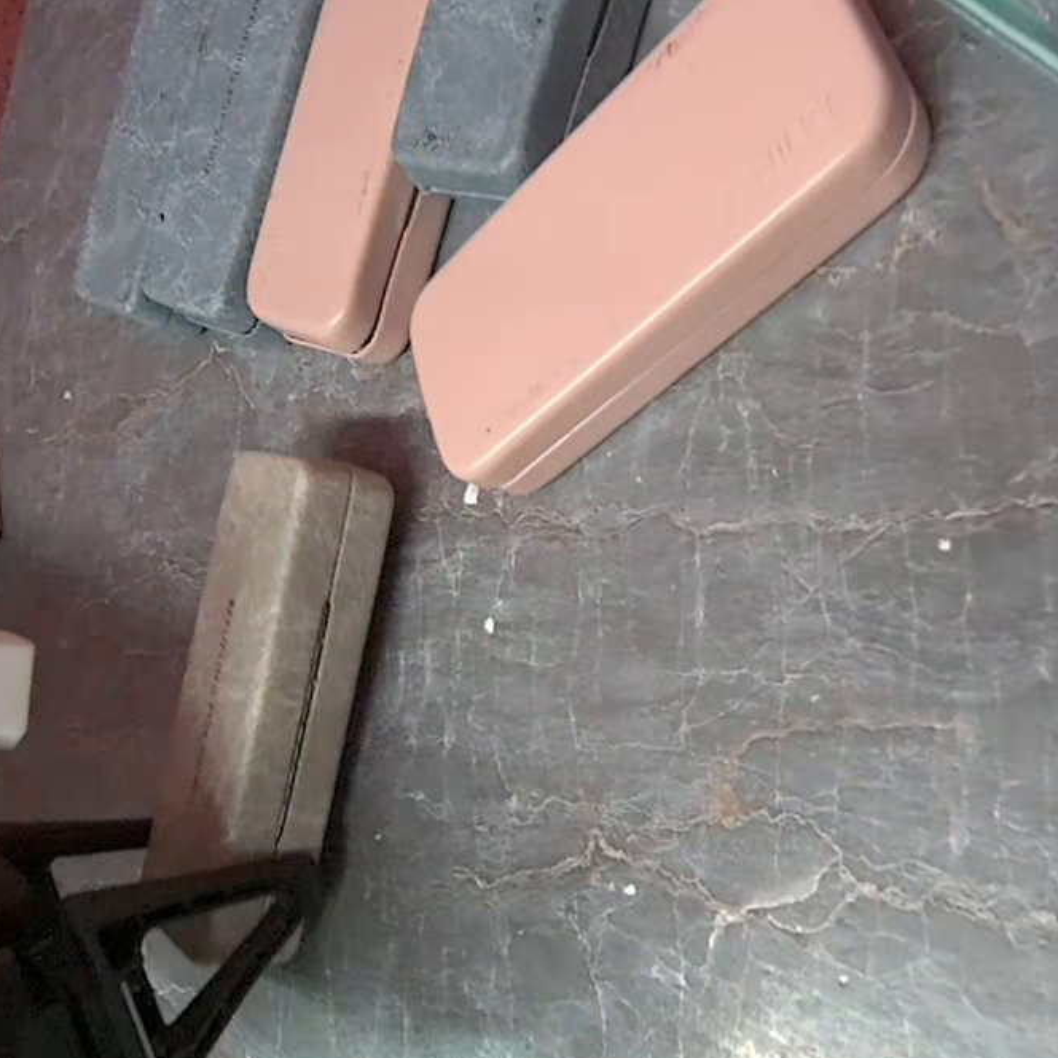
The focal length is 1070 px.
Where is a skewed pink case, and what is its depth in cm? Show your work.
Pixel: (752, 147)
Edge pixels: (439, 447), (875, 27)
Size in pixels = √((875 - 439)² + (447 - 27)²) = 605 px
Real size ≈ 16.3 cm
Depth = focal length · real size / size in pixels = 1070 · 16.3 / 605 = 28.8 cm
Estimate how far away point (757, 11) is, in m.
0.280
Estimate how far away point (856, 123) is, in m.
0.261
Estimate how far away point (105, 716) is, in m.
0.485
